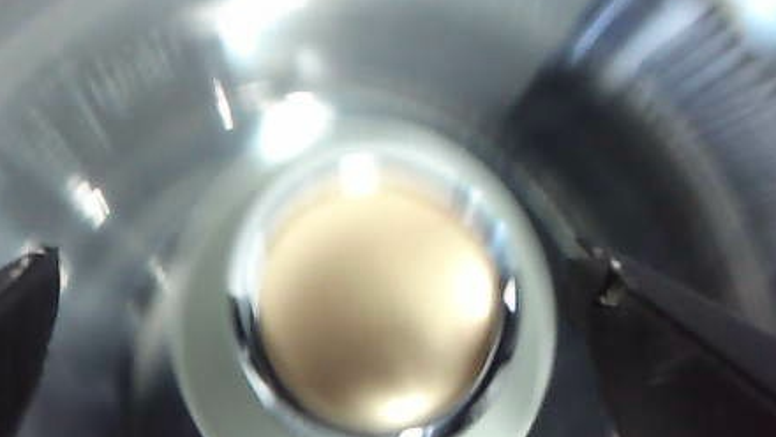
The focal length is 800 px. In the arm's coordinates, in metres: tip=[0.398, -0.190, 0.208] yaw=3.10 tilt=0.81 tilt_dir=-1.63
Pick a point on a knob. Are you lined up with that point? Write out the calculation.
Knob: pixel (378, 303)
Where the gripper would land if it went straight down: (316, 268)
Gap right in the picture ≈ 0.010 m
Gap up in the picture ≈ -0.006 m
Picture right, in the arm's axes = (cos(yaw), sin(yaw)) = (cos(3.10), sin(3.10)) = (-0.999, 0.042)
Picture up, in the arm's axes = (-sin(yaw), cos(yaw)) = (-0.042, -0.999)
Move = gap right × picture right + gap up × picture up = 0.010 × (-0.999, 0.042) + (-0.006) × (-0.042, -0.999) = (-0.010, 0.006) m
New position = tip + move = (0.398, -0.190) + (-0.010, 0.006) = (0.388, -0.184) m
Length of the move = √((-0.010)² + 0.006²) = 0.012 m
Lined up (within 0.02 m)? 0.012 < 0.02, so yes
